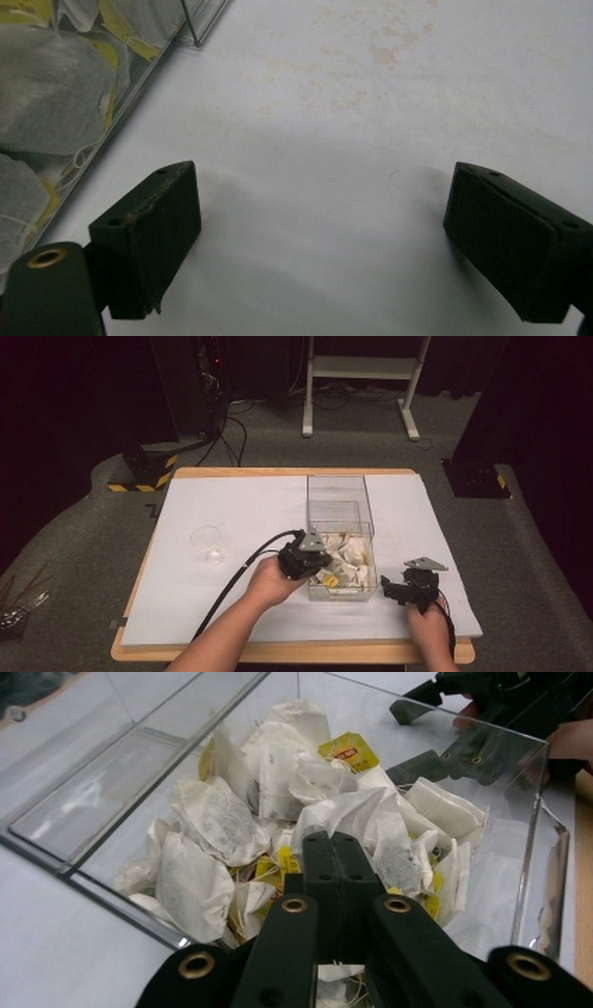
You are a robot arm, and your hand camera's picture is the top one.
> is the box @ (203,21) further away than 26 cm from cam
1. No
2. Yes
1
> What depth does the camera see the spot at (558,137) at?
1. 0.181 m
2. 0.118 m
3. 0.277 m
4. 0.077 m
2
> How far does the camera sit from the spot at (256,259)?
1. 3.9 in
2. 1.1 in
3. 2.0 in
1
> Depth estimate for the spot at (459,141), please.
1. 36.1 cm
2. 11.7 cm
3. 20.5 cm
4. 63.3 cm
2
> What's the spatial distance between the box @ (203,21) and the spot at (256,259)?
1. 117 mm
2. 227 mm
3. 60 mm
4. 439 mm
1
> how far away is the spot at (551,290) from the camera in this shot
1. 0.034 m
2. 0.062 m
2
